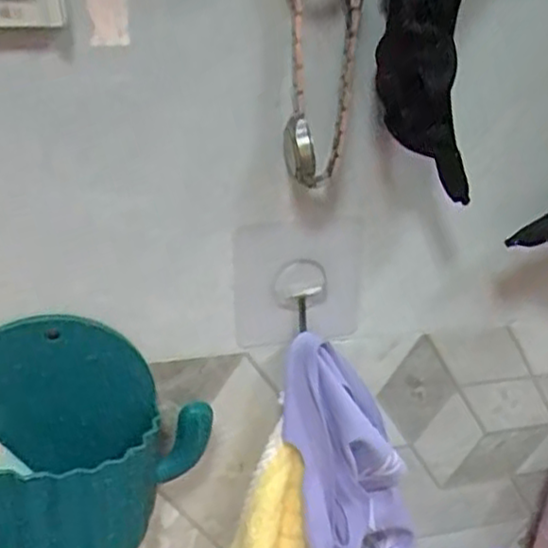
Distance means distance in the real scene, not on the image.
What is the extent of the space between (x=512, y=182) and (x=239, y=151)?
5.30 inches

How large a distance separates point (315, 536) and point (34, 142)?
23.5cm

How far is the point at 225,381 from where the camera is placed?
0.373 metres

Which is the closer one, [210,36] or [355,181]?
[210,36]

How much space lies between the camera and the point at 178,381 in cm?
36.8

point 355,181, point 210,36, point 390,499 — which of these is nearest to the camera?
point 210,36

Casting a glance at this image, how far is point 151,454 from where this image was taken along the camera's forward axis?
1.122 feet

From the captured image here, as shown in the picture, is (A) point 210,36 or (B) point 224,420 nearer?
(A) point 210,36

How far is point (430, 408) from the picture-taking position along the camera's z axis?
1.369 ft

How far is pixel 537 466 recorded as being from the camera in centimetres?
45.6

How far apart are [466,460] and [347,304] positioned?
14.4 cm

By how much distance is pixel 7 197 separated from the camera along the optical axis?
316 mm

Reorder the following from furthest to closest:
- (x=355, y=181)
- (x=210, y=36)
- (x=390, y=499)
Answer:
(x=390, y=499) > (x=355, y=181) > (x=210, y=36)

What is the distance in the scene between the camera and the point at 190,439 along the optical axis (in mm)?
357

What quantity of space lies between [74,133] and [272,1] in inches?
3.76

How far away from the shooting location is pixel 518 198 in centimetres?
36.7

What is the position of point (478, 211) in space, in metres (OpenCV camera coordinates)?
(0.101, -0.031, 0.363)

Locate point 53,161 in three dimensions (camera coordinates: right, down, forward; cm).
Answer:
(-8.9, -4.5, 31.3)

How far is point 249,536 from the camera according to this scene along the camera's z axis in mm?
364

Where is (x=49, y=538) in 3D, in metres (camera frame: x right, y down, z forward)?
(-0.102, 0.121, 0.335)

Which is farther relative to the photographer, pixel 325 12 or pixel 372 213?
pixel 372 213

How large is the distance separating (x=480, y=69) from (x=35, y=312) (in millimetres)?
221

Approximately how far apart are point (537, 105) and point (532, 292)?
106 mm
